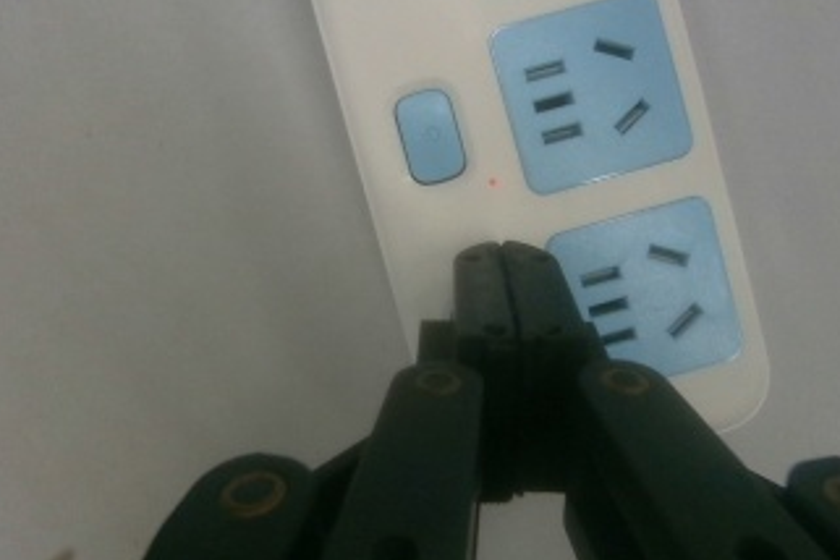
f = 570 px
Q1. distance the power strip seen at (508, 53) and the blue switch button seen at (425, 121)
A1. 21 millimetres

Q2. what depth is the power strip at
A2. 111 millimetres

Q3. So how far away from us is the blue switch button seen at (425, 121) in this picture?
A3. 112 millimetres

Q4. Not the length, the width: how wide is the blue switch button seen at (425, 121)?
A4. 10 millimetres

